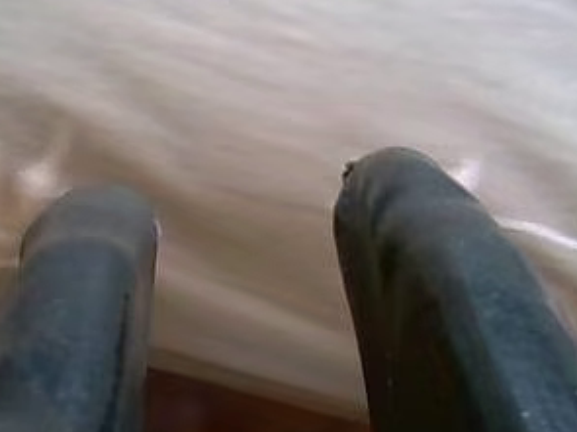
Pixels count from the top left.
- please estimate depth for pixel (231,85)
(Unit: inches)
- 11.5 inches
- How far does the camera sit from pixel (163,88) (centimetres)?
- 29.0 centimetres
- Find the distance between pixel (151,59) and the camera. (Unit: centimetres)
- 29.0 centimetres
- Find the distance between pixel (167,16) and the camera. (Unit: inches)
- 11.5 inches
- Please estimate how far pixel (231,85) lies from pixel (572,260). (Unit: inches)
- 5.5 inches
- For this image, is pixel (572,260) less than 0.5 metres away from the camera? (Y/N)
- Y
